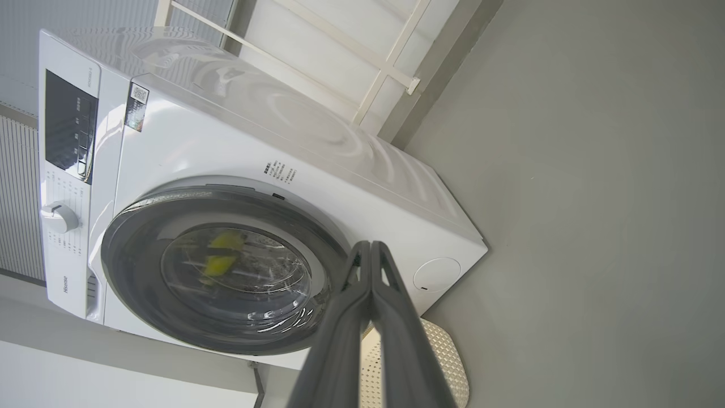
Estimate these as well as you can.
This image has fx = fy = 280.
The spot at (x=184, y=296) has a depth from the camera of 57.6 centimeters.
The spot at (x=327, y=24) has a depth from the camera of 95.1 centimeters.
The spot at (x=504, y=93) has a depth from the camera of 77.2 centimeters.
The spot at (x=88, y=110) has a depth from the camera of 37.0 centimeters.
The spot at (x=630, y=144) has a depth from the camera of 42.5 centimeters.
